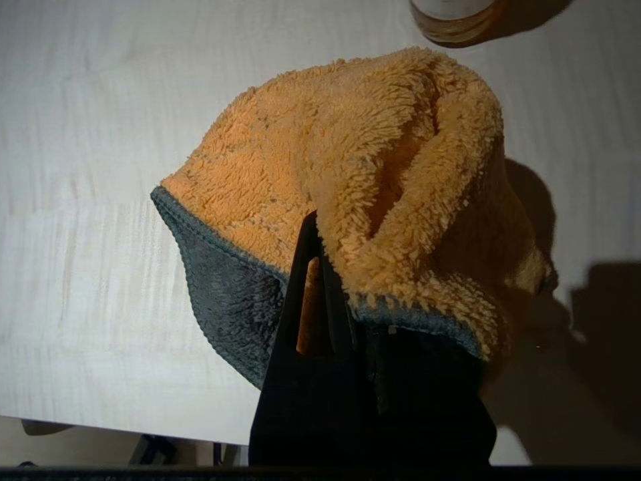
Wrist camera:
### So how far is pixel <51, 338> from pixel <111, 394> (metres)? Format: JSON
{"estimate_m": 0.087}

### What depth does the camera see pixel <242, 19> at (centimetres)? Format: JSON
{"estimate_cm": 36.0}

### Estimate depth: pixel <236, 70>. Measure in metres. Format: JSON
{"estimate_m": 0.359}

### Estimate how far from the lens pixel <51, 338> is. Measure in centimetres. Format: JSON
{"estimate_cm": 40.4}

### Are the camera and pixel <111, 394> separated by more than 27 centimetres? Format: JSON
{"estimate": true}

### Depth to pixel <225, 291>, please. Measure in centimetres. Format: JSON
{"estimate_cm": 14.5}

